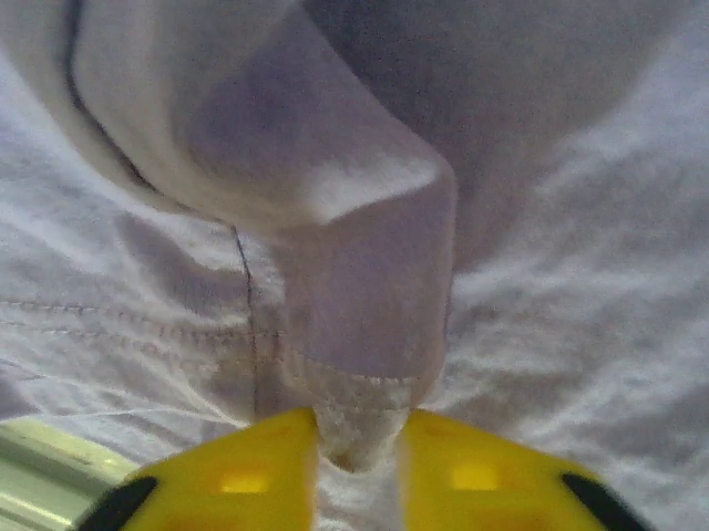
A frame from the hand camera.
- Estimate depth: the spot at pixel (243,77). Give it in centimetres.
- About 6.9 centimetres.
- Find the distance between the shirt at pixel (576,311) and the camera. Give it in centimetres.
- About 8.6 centimetres.
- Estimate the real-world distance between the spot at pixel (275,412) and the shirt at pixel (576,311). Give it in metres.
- About 0.072 metres.
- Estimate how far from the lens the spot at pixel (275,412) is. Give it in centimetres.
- About 10.7 centimetres.
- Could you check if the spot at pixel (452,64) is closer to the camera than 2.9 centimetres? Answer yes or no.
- No.
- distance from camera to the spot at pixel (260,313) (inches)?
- About 3.7 inches.
